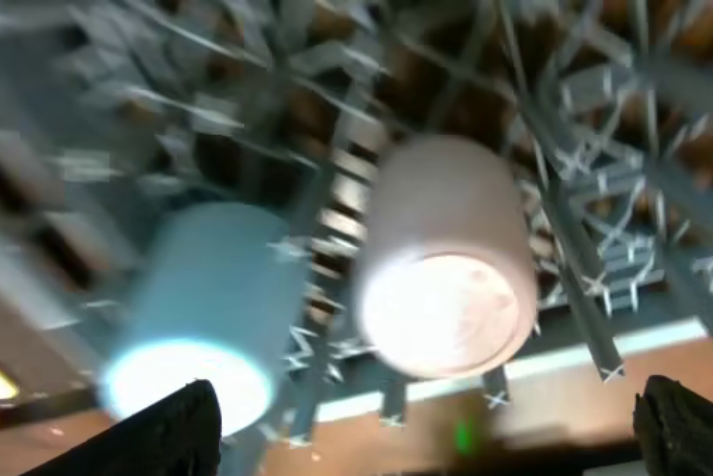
Are the gripper and the pink cup seen at [438, 267] aligned to within 0.03 meters? True or false?

true

What advance is still needed to bring the fingertips level with the pink cup seen at [438, 267]? Report lengths in m. Digits only.

0.049

